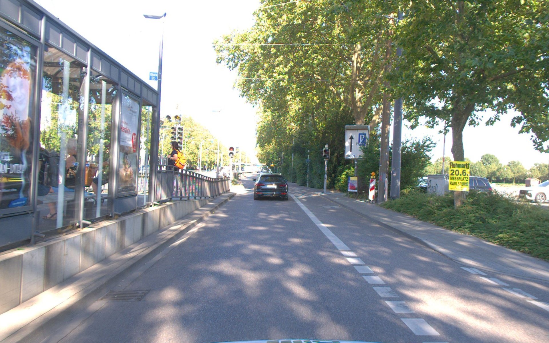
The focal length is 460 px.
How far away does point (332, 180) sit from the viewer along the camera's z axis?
40075 mm

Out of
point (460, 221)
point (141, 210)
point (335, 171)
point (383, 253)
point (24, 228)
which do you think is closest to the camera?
point (24, 228)

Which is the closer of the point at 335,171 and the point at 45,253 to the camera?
the point at 45,253

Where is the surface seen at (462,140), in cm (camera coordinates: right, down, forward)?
(596, -88, 1497)

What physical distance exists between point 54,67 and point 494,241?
10.1 metres

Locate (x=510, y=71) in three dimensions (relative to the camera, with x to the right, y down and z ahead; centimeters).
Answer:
(673, -270, 1341)

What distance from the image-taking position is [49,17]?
5.35 meters

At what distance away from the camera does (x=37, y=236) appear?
5278mm

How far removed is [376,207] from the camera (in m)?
22.5

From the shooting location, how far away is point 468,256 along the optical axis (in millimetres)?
8967

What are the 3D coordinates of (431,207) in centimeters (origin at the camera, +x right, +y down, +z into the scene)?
(542, 132, 1646)

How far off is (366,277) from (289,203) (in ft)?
53.8

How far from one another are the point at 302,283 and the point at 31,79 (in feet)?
14.0

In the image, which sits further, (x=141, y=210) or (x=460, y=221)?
(x=460, y=221)

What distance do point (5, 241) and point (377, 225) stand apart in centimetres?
1135

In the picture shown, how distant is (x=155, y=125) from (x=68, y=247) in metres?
5.31

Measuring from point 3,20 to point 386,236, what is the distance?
9.69 meters

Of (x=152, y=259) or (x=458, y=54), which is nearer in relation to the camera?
(x=152, y=259)

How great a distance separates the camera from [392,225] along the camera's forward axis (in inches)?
530

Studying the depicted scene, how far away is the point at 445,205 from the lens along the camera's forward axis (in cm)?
1540

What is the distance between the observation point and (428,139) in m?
25.5

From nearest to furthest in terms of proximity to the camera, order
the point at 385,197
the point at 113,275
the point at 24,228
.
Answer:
the point at 24,228 < the point at 113,275 < the point at 385,197

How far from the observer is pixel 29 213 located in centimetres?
506
